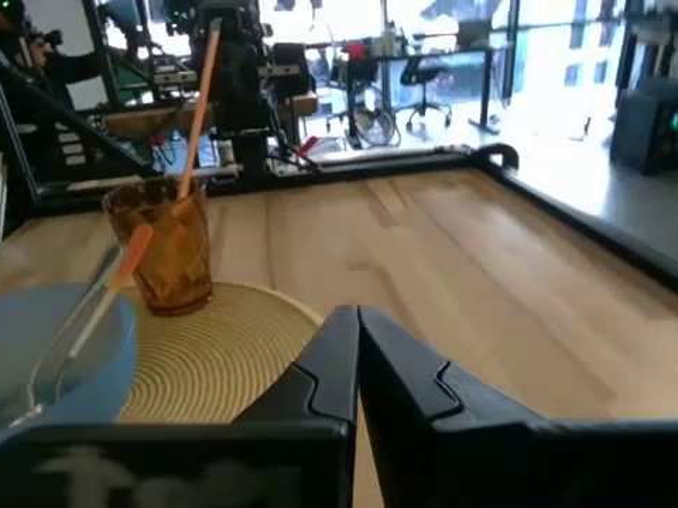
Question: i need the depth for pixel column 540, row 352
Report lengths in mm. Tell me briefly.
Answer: Maybe 348 mm.

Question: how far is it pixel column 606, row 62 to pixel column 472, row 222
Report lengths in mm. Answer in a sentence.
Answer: It's about 4717 mm.

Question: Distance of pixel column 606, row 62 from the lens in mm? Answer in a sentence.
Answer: It's 4303 mm away.

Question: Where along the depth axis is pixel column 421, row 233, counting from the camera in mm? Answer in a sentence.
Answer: I'd say 554 mm.

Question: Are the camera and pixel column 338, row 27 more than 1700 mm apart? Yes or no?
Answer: yes

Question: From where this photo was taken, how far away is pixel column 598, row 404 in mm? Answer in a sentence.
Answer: The depth is 300 mm.

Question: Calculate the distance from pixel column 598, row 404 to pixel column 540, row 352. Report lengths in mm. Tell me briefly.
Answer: approx 56 mm

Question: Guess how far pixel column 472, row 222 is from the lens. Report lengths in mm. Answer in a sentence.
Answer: Pixel column 472, row 222 sits about 574 mm away.

